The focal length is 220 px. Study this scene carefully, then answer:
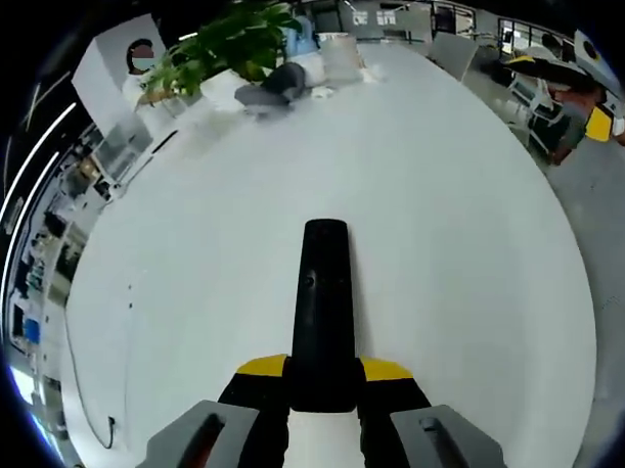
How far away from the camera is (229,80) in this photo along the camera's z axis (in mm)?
377

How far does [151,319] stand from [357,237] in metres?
0.258

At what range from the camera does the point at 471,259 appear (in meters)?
0.148

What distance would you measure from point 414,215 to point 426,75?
1.718 ft

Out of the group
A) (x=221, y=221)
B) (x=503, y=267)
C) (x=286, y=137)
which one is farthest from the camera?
(x=286, y=137)

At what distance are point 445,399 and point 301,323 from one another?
0.119 m

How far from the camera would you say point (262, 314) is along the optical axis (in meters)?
0.170

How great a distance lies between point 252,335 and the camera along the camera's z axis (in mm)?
161

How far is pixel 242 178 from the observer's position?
28.3cm

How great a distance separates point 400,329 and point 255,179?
242mm

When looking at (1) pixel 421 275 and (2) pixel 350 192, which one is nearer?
(1) pixel 421 275

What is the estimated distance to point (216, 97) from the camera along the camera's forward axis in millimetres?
464

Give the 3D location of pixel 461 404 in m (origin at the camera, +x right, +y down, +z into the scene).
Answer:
(0.105, 0.120, 0.089)

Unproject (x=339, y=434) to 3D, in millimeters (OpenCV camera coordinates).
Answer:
(16, 141, 102)

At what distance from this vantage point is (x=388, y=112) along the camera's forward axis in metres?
0.303

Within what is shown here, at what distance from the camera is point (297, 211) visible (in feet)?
0.732

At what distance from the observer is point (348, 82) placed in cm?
42.2

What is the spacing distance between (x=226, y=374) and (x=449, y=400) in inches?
7.04

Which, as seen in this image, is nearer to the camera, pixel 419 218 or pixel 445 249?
pixel 445 249

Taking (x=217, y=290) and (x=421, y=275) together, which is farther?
(x=217, y=290)

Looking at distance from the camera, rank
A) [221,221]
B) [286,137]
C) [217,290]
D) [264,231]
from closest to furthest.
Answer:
1. [217,290]
2. [264,231]
3. [221,221]
4. [286,137]

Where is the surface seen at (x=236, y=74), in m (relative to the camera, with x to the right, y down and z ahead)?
(-0.174, -0.359, 0.365)

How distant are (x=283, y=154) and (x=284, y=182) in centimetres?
6.2
